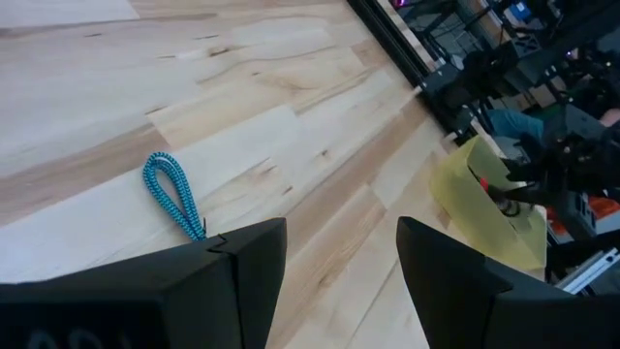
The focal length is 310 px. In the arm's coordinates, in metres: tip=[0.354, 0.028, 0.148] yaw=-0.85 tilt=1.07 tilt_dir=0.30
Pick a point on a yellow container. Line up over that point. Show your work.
Yellow container: at (509, 237)
Where the gripper would land: (189, 306)
Error right in the picture ≈ 0.401 m
Error up in the picture ≈ 0.126 m
Picture right, in the arm's axes = (cos(yaw), sin(yaw)) = (cos(-0.85), sin(-0.85)) = (0.660, -0.751)
Picture up, in the arm's axes = (-sin(yaw), cos(yaw)) = (0.751, 0.660)
Move = error right * picture right + error up * picture up = 0.401 * (0.660, -0.751) + 0.126 * (0.751, 0.660) = (0.359, -0.218) m
Target = tip + move = (0.354, 0.028) + (0.359, -0.218) = (0.713, -0.190) m
Length of the move = sqrt(0.359^2 + (-0.218)^2) = 0.420 m
Lined up already (within 0.02 m)? 0.420 >= 0.02, so no
